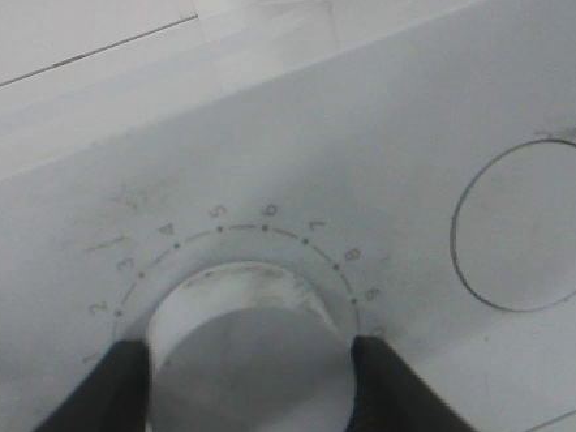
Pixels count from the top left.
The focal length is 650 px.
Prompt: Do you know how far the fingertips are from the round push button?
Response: 67 mm.

